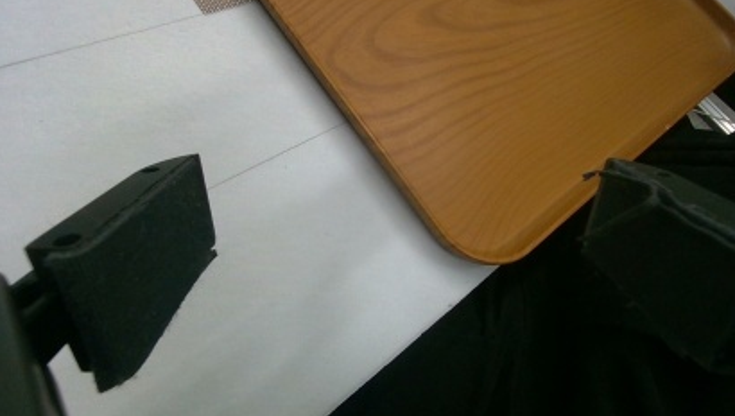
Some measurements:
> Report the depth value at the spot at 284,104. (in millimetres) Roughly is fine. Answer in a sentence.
The spot at 284,104 lies at roughly 200 millimetres from the camera.
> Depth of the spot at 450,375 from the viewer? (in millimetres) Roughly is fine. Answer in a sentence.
In camera coordinates, the spot at 450,375 has a depth of 238 millimetres.
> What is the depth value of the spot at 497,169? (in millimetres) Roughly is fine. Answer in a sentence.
The spot at 497,169 sits 217 millimetres from the camera.
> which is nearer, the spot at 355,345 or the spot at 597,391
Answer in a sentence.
Depth-wise, of the spot at 355,345 and the spot at 597,391, the nearer is the spot at 355,345.
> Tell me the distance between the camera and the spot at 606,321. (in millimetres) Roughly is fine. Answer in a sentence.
In this image, the depth of the spot at 606,321 is roughly 215 millimetres.
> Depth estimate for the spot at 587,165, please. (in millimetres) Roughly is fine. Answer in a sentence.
The distance from the camera to the spot at 587,165 is 237 millimetres.
